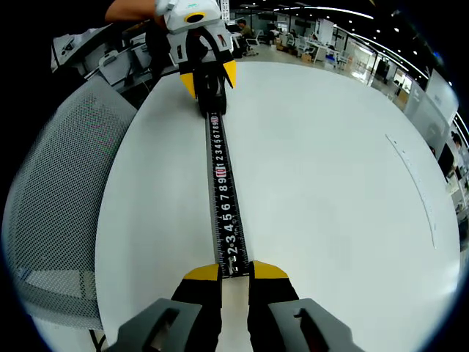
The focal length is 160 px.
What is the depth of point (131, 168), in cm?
18.3
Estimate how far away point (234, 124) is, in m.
0.212
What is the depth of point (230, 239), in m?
0.125
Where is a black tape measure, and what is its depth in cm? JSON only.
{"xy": [233, 260], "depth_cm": 11.5}
